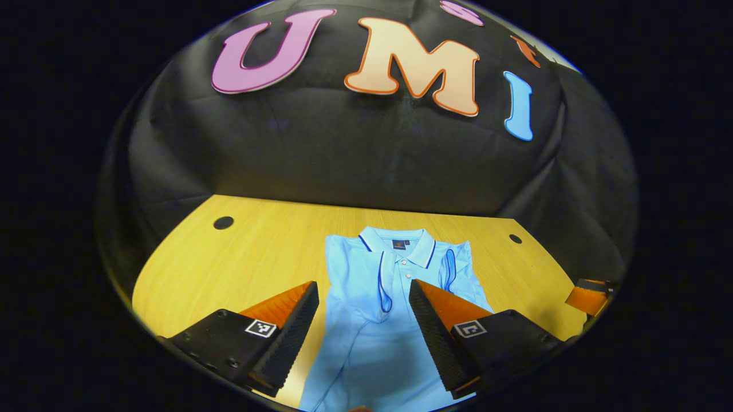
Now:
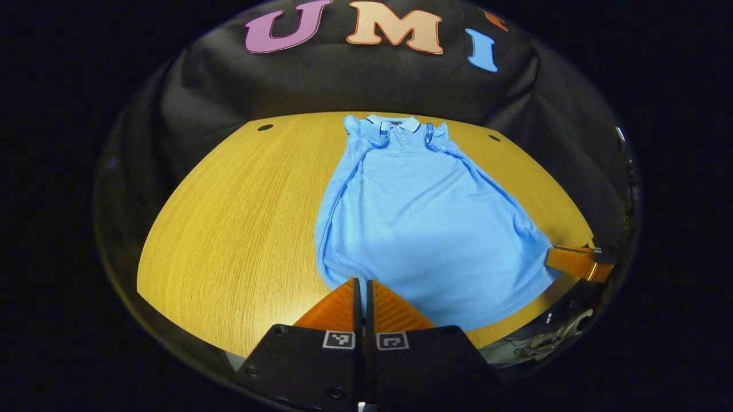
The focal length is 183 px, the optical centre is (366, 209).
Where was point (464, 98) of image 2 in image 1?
[489, 188]
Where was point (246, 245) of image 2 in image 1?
out of view
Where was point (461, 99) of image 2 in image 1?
[486, 189]
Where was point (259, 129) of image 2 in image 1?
[213, 223]
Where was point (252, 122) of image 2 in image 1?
[217, 198]
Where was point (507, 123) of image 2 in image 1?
[523, 206]
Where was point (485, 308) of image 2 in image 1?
out of view
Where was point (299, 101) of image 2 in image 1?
[269, 183]
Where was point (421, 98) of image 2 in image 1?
[437, 190]
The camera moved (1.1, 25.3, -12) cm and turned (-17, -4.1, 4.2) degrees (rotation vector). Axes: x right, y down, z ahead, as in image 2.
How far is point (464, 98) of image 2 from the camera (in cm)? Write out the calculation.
Match in image 1: (489, 188)
Lens distortion: too large to triangulate
Depth ≈ 49.5 cm
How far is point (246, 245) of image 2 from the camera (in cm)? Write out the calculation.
Match in image 1: out of view, so can't triangulate
Depth ≈ 19.2 cm
